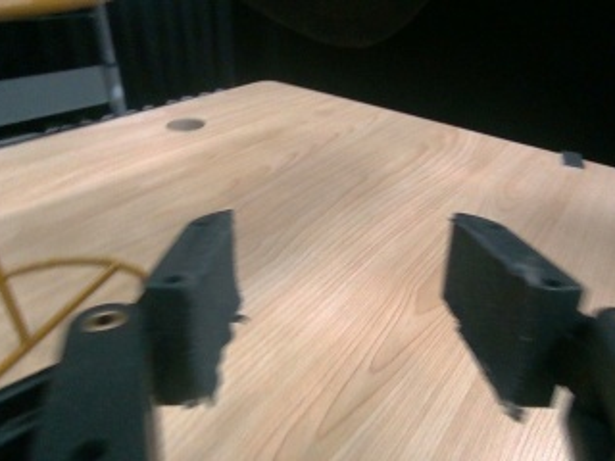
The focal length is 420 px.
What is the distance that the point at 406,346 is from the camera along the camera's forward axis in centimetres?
24.6

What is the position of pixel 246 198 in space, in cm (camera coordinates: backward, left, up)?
(-39.0, 5.7, 3.0)

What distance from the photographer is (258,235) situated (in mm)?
340

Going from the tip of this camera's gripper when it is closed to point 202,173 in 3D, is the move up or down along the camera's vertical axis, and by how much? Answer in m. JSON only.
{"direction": "up", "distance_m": 0.066}

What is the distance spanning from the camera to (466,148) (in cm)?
51.9

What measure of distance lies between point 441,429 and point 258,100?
1.828 feet

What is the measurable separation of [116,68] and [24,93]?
349 mm

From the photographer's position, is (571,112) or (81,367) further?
(571,112)

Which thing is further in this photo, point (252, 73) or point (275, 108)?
point (252, 73)

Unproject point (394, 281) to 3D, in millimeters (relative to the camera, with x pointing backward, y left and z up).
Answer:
(-297, -62, -36)

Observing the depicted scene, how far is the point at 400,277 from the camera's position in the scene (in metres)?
0.301

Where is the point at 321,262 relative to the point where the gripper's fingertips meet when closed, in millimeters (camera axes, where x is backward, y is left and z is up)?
(-198, -2, -16)

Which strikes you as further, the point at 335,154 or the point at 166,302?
the point at 335,154

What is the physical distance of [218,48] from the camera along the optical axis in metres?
2.480

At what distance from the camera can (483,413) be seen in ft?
0.694

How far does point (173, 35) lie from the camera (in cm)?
226.0

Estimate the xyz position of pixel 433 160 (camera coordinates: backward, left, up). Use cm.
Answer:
(-48.3, -14.5, 8.1)

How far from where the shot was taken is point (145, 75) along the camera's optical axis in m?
2.247

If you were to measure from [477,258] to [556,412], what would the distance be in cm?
17.7

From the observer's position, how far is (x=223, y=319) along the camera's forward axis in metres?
0.091

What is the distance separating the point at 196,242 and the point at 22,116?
184.6 cm

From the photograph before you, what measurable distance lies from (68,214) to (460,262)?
1.157 ft

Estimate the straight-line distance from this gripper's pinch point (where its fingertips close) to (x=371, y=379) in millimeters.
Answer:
137

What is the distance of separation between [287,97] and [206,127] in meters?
0.182

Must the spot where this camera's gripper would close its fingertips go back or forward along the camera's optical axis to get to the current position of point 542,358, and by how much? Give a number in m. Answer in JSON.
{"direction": "back", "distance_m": 0.038}

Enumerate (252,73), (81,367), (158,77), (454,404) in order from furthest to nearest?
(158,77) > (252,73) > (454,404) > (81,367)

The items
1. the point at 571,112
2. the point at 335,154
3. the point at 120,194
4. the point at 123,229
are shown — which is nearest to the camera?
the point at 123,229
